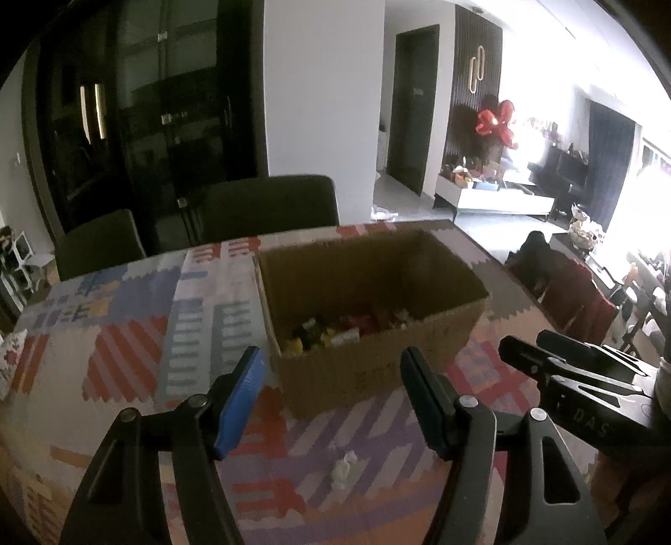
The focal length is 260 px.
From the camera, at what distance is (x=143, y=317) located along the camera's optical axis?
0.398 m

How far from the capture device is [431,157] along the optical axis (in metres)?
2.339

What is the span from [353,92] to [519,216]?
2.723 metres

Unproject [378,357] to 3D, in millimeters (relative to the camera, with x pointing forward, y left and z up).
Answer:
(230, -42, -67)

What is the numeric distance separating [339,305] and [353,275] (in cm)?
5.5

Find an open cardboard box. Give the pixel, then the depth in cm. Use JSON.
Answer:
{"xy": [369, 294], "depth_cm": 38.7}

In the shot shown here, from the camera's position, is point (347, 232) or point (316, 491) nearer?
point (316, 491)

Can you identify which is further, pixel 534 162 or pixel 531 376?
pixel 534 162

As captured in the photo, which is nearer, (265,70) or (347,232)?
(347,232)

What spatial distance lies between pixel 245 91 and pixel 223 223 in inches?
33.61

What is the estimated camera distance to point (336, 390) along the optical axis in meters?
0.253

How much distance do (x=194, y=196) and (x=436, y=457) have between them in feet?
5.057

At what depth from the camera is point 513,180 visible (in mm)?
2434

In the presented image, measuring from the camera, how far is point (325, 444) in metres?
0.265

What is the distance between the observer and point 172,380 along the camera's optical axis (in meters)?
0.311

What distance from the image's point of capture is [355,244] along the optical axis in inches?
12.60

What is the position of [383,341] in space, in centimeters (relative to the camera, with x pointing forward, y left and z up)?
(21.2, -4.3, -4.7)

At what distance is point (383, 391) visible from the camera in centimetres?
30.9

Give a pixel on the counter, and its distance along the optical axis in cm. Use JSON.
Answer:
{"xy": [126, 336], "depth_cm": 36.0}
